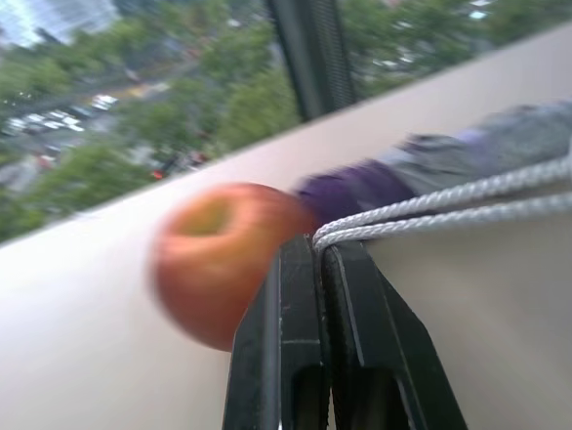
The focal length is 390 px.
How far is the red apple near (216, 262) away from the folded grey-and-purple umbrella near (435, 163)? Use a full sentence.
The distance from the red apple near (216, 262) to the folded grey-and-purple umbrella near (435, 163) is 142 mm.
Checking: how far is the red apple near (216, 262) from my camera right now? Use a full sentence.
Seen from the camera, the red apple near (216, 262) lies at a depth of 147 mm.
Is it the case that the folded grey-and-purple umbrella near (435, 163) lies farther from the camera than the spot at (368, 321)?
yes
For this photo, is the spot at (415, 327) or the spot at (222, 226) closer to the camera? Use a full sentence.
Of the spot at (415, 327) and the spot at (222, 226), the lower depth value goes to the spot at (415, 327).
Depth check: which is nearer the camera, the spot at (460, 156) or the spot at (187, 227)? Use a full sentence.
Between the spot at (460, 156) and the spot at (187, 227), the one that comes first in depth is the spot at (187, 227).
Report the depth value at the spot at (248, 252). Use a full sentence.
Measured from the camera, the spot at (248, 252) is 147 mm away.
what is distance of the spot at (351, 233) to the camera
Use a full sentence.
By my estimate, the spot at (351, 233) is 94 mm from the camera.
